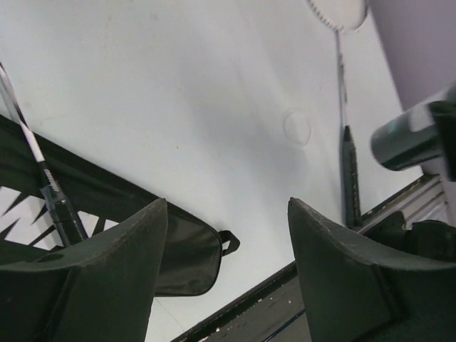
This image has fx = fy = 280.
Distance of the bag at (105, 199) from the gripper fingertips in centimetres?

23.5 cm

